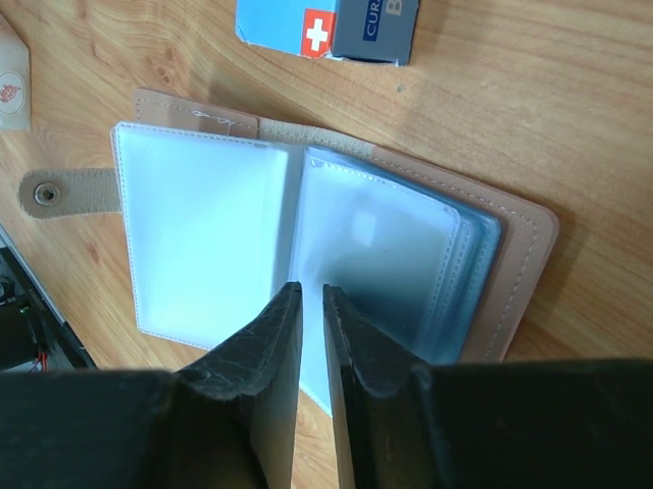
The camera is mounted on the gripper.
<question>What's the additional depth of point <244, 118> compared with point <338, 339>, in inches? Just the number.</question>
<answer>2.3</answer>
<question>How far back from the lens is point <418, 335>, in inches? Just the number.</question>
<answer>5.1</answer>
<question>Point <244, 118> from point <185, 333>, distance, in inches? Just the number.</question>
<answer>3.6</answer>
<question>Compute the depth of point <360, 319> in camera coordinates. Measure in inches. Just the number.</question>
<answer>4.2</answer>
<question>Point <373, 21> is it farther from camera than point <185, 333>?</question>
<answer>No.</answer>
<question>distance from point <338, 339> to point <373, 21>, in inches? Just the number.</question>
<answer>3.1</answer>
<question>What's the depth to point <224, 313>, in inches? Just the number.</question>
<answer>6.8</answer>
